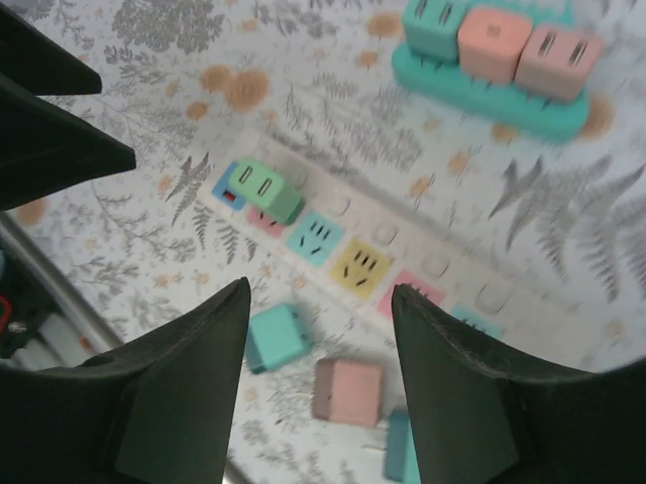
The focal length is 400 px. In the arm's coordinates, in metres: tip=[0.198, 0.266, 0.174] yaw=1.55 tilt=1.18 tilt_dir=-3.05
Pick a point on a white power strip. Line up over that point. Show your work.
White power strip: pixel (405, 252)
Where the gripper would land: (373, 323)
Offset right in the picture ≈ 0.024 m
Offset up in the picture ≈ 0.049 m
Picture right, in the arm's axes = (cos(yaw), sin(yaw)) = (cos(1.55), sin(1.55)) = (0.021, 1.000)
Picture up, in the arm's axes = (-sin(yaw), cos(yaw)) = (-1.000, 0.021)
Move = offset right · picture right + offset up · picture up = 0.024 · (0.021, 1.000) + 0.049 · (-1.000, 0.021) = (-0.048, 0.025) m
New position = tip + move = (0.198, 0.266) + (-0.048, 0.025) = (0.150, 0.291) m
Distance to move = √((-0.048)² + 0.025²) = 0.054 m
Already lined up (within 0.02 m)? 0.054 ≥ 0.02, so no
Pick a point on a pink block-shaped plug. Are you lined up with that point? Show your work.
Pink block-shaped plug: pixel (492, 34)
Where the gripper would land: (373, 323)
Offset right in the picture ≈ 0.089 m
Offset up in the picture ≈ 0.176 m
Picture right, in the arm's axes = (cos(yaw), sin(yaw)) = (cos(1.55), sin(1.55)) = (0.021, 1.000)
Picture up, in the arm's axes = (-sin(yaw), cos(yaw)) = (-1.000, 0.021)
Move = offset right · picture right + offset up · picture up = 0.089 · (0.021, 1.000) + 0.176 · (-1.000, 0.021) = (-0.174, 0.093) m
New position = tip + move = (0.198, 0.266) + (-0.174, 0.093) = (0.024, 0.359) m
Distance to move = √((-0.174)² + 0.093²) = 0.197 m
Lined up (within 0.02 m)? 0.197 ≥ 0.02, so no
